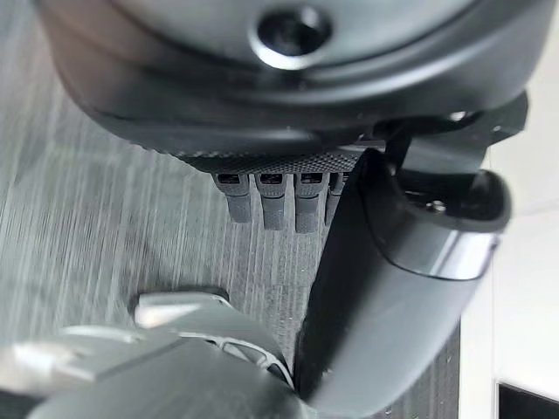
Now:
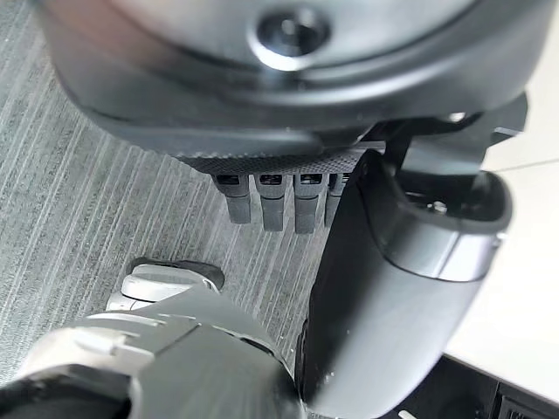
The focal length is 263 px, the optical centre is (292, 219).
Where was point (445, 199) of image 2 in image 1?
on the gripper
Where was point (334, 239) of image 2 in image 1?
on the gripper
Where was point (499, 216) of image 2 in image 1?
on the gripper
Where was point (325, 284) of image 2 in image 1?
on the gripper
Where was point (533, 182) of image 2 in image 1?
out of view
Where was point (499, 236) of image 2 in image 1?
on the gripper
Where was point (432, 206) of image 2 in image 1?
on the gripper
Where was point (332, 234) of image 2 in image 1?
on the gripper
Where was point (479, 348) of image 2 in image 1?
out of view
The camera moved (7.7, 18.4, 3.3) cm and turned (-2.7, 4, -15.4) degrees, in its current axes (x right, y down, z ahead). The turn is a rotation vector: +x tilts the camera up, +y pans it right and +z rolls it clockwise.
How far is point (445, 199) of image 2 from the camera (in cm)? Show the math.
Same point in image 1: it moves with the camera, so can't triangulate
Depth ≈ 6.1 cm
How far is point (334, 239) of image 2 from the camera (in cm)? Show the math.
Same point in image 1: it moves with the camera, so can't triangulate
Depth ≈ 7.2 cm
